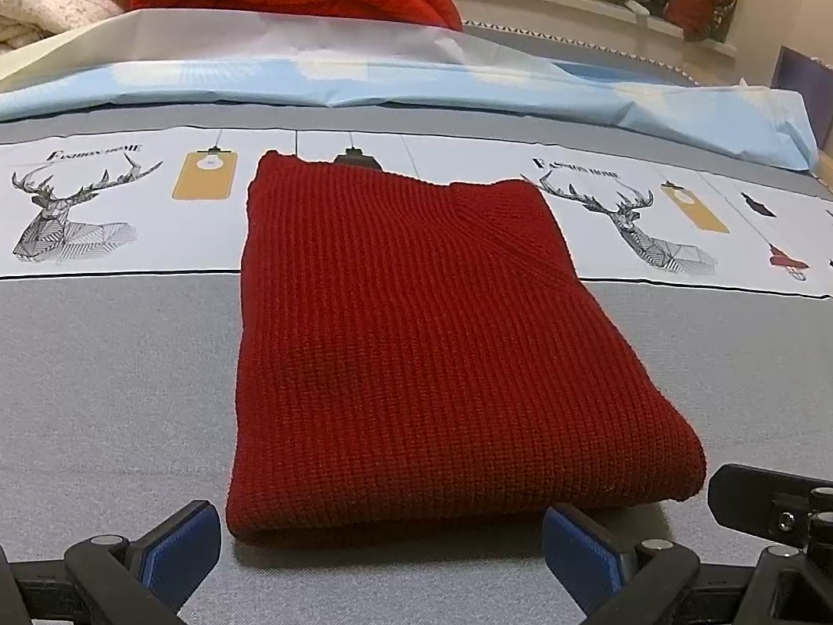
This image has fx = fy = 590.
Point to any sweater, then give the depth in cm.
(441, 364), 30.6 centimetres

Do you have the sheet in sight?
yes

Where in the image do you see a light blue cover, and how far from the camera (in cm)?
(371, 82), 85.3 centimetres

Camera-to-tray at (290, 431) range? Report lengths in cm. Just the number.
tray not visible

